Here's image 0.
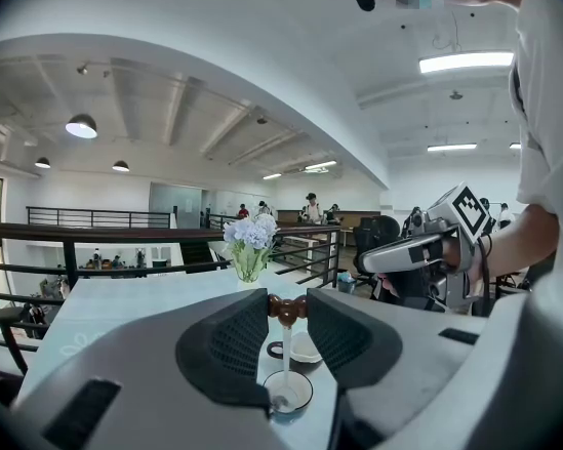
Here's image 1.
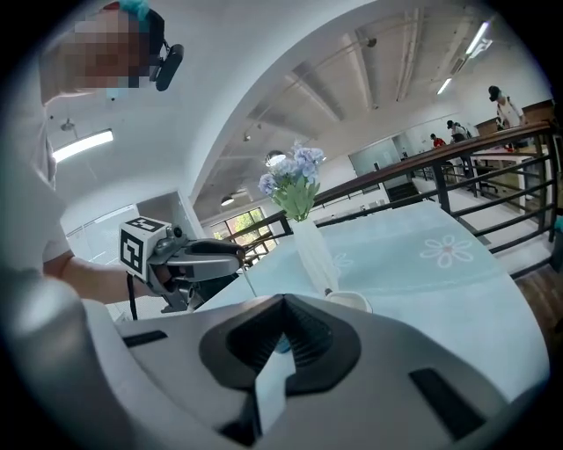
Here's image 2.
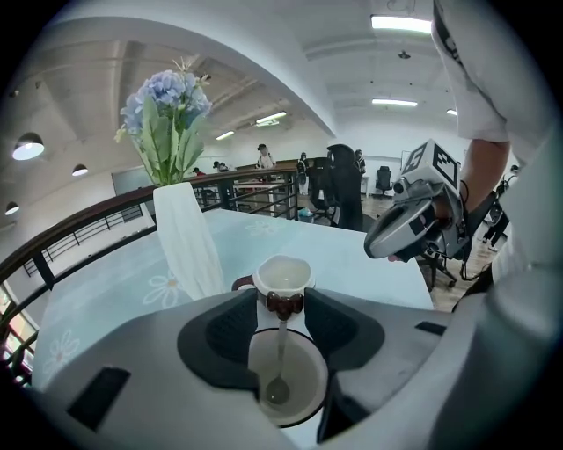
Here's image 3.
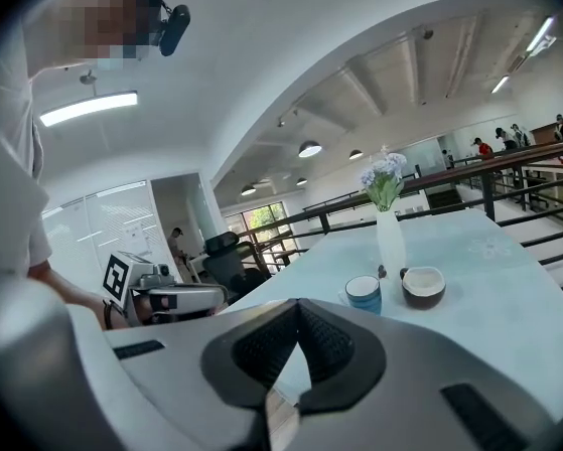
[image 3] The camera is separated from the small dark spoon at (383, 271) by 0.27 m.
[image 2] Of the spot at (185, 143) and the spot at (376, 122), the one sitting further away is the spot at (376, 122).
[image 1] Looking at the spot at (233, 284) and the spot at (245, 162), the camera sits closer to the spot at (233, 284).
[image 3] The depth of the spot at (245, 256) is 1.52 m.
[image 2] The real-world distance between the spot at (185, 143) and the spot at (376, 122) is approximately 5.62 m.
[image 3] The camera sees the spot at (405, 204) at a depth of 4.81 m.
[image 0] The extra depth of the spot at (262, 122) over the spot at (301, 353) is 2.25 m.
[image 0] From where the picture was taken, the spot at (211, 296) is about 0.62 m away.
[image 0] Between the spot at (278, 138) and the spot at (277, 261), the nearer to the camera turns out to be the spot at (277, 261).
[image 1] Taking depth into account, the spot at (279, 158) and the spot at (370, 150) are 5.06 m apart.
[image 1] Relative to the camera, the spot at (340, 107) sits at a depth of 3.70 m.
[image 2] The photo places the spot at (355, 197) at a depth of 0.95 m.
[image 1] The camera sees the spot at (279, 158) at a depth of 2.77 m.
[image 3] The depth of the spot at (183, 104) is 2.06 m.
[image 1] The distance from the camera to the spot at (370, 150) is 5.03 m.
